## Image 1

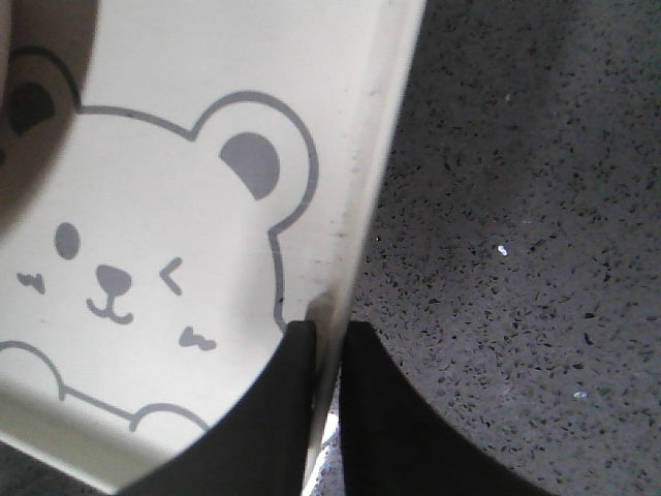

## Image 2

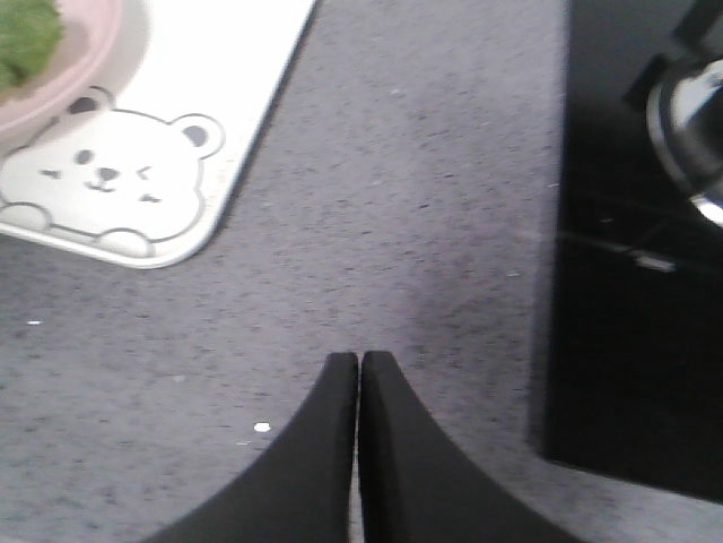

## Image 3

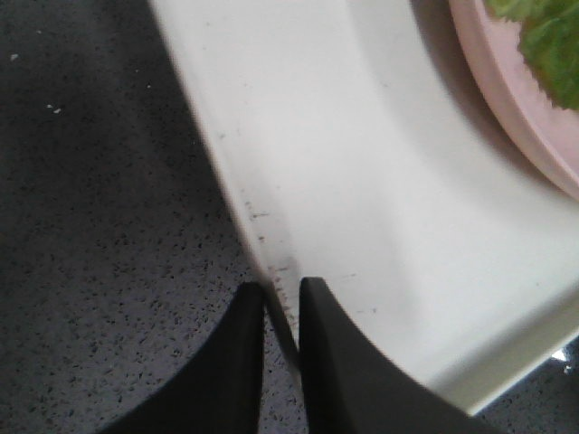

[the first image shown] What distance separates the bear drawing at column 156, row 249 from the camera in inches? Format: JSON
{"estimate_in": 5.2}

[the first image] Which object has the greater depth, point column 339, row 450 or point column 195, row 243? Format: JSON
{"estimate": "point column 339, row 450"}

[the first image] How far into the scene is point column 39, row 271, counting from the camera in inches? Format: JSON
{"estimate_in": 5.8}

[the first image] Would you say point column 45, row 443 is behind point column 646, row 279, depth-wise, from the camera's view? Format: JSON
{"estimate": false}

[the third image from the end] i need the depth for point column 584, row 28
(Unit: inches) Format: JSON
{"estimate_in": 8.3}

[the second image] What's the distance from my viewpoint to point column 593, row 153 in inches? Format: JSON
{"estimate_in": 14.5}

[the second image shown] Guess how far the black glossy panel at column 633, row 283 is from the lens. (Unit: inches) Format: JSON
{"estimate_in": 12.7}

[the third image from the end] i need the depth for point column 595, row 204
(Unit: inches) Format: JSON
{"estimate_in": 8.0}

